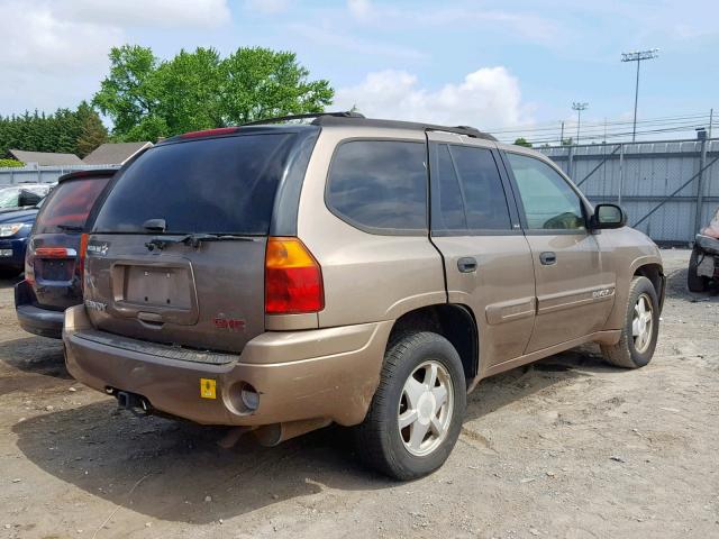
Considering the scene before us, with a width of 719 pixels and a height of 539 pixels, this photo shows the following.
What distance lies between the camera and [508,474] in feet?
12.0

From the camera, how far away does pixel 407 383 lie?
351 cm

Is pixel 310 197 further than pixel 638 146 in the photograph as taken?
No

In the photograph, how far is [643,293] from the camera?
5719 mm

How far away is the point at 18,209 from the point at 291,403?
10.0 m

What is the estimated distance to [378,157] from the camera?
11.7ft

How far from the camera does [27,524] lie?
3.12 meters

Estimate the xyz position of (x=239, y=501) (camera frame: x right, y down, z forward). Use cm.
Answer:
(-59, 115, 334)

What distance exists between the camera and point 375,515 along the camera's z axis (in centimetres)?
319

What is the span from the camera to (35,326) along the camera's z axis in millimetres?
5383

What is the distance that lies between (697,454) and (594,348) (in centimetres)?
263

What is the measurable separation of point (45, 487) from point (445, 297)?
7.63ft

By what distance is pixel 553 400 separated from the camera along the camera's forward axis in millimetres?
4941

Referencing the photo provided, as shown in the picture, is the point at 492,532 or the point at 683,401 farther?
the point at 683,401

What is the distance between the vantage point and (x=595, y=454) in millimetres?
3922

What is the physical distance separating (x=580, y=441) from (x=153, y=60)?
67.8 metres

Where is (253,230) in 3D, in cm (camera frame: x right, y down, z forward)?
(-48, -18, 306)

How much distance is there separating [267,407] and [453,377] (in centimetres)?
123

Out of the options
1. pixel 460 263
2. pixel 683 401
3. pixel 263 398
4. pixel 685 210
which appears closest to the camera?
pixel 263 398

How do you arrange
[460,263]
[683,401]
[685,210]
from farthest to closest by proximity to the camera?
[685,210], [683,401], [460,263]

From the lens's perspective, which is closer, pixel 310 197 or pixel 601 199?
pixel 310 197

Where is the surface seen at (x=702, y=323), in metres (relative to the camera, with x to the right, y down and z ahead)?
(3.94, 0.63, 7.75)

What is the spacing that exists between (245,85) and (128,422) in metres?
54.1
